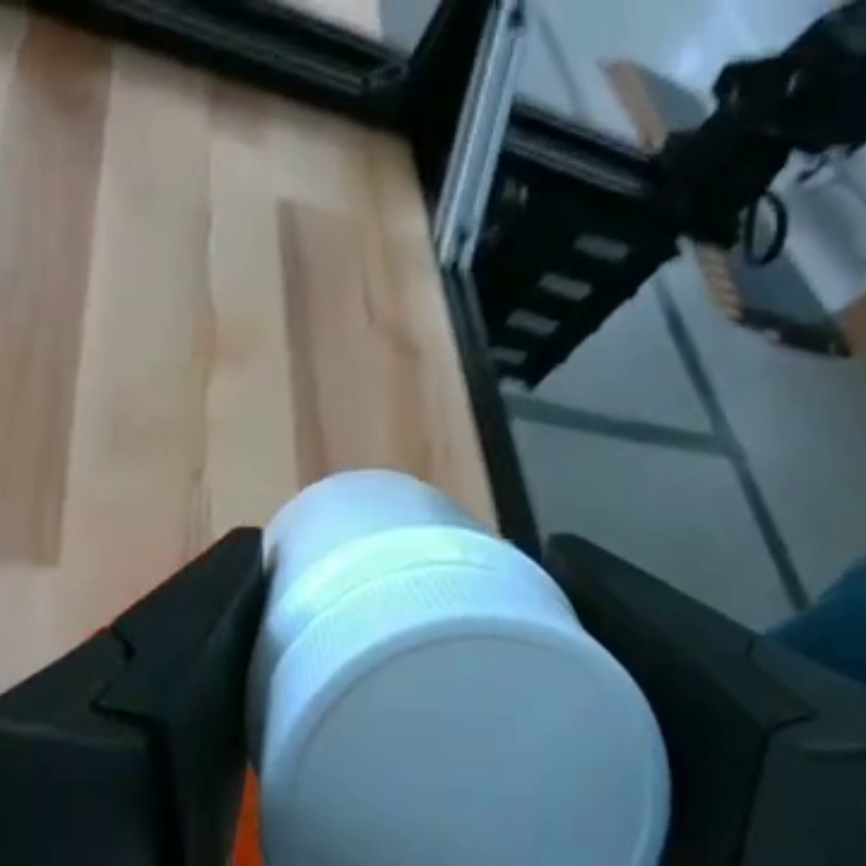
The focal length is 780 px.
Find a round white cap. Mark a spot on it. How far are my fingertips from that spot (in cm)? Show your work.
Where the fingertips would meet: at (418, 577), depth ≈ 11.0 cm
Round white cap: at (455, 742), depth ≈ 6.7 cm
Ahead = object depth - fingertip depth = 6.7 - 11.0 = -4.3 cm
Right of the fingertips ≈ -0.1 cm
Down from the fingertips ≈ 0.7 cm
Straight-line distance = sqrt(ahead^2 + right^2 + down^2) = sqrt((-4.3)^2 + (-0.1)^2 + 0.7^2) = 4.4 cm
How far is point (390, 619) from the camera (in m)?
0.068
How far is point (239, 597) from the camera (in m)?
0.085
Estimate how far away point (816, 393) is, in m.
2.533
